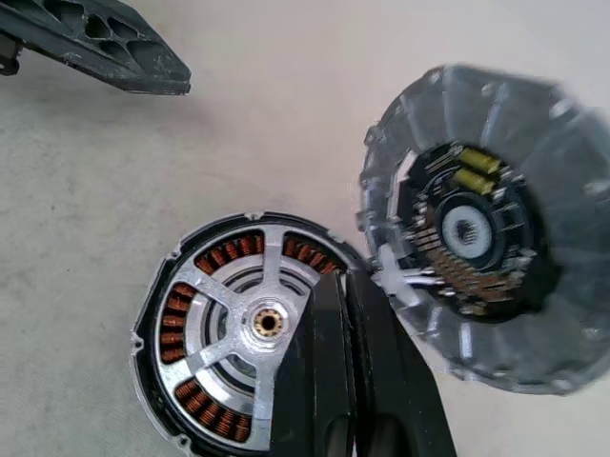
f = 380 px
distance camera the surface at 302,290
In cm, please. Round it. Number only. 11
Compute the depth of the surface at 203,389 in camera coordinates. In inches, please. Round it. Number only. 4
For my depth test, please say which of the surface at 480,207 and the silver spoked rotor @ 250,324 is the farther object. silver spoked rotor @ 250,324
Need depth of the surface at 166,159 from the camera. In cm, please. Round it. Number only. 17
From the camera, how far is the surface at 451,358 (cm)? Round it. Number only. 10
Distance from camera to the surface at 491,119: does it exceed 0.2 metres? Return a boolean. False
